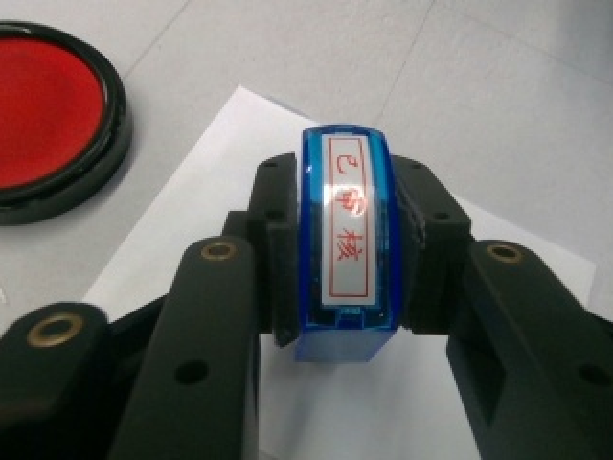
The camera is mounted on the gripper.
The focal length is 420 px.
From where this photo was taken, how far away is the blue stamp at (345, 252) in m? Tell me briefly.
Answer: Its depth is about 0.089 metres.
From where this photo was taken, how far away is the surface at (131, 18) in m? Tell me briefly.
Answer: Its depth is about 0.164 metres.
From where this photo was taken, how far away is the surface at (349, 319) in m? Tell me briefly.
Answer: Its depth is about 0.090 metres.
From where this photo was taken, how far away is the surface at (261, 248) in m? Tell me briefly.
Answer: Its depth is about 0.085 metres.
From where this photo was taken, how far away is the surface at (477, 160) in m? Tell me briefly.
Answer: Its depth is about 0.163 metres.
